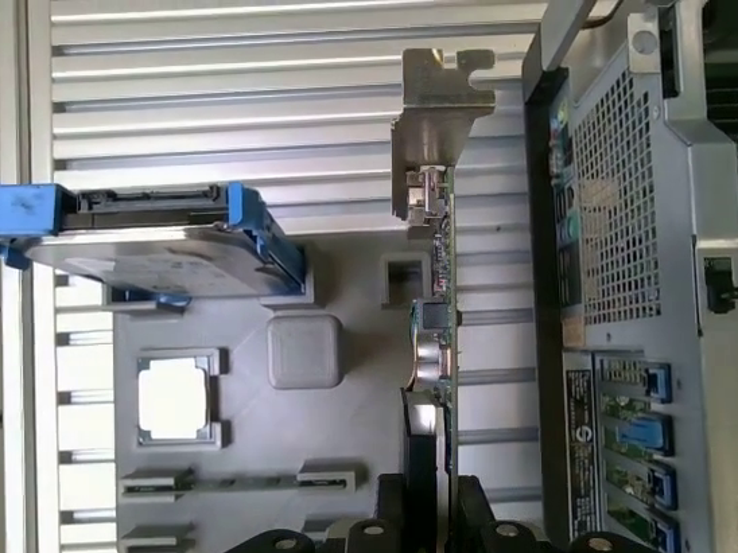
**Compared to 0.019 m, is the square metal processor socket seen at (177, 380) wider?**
yep

